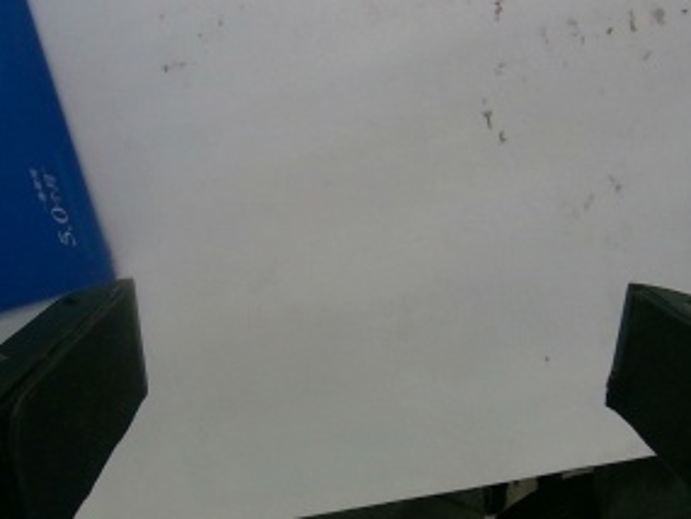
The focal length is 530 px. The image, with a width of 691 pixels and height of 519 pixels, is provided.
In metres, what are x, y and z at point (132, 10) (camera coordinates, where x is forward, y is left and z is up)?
(0.234, 0.096, 0.112)

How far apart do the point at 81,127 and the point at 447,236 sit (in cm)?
17.7

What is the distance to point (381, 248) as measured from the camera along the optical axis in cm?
23.7

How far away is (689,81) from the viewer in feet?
0.723

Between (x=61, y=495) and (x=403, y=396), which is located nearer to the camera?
(x=61, y=495)

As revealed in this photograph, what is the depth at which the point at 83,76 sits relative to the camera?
239 mm

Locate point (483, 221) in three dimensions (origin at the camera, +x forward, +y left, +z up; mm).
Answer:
(233, -60, 16)

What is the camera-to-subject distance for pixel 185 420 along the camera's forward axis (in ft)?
0.836

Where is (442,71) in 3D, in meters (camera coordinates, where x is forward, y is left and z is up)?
(0.227, -0.041, 0.080)

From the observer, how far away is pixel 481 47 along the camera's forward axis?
225 millimetres

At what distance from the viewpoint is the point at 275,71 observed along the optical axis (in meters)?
0.232

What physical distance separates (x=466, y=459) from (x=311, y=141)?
0.163m

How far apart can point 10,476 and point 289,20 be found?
0.214 metres

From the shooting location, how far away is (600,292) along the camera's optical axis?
0.764 feet

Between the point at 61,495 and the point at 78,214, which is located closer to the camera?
the point at 61,495

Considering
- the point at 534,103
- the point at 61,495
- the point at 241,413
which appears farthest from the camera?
the point at 241,413

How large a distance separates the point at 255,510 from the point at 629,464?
0.305 m

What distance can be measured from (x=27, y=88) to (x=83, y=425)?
19.7 cm

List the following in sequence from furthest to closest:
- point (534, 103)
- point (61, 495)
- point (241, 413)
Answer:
1. point (241, 413)
2. point (534, 103)
3. point (61, 495)

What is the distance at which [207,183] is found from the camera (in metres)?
0.240

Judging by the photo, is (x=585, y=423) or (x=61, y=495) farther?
(x=585, y=423)

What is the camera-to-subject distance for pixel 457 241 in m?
0.235

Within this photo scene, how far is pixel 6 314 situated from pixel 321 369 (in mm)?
131
